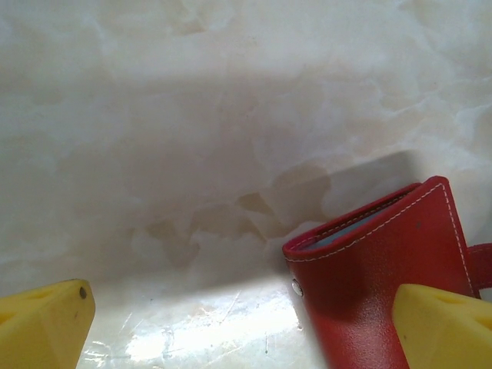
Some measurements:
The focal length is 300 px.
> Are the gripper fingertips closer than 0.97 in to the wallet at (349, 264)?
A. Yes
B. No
B. No
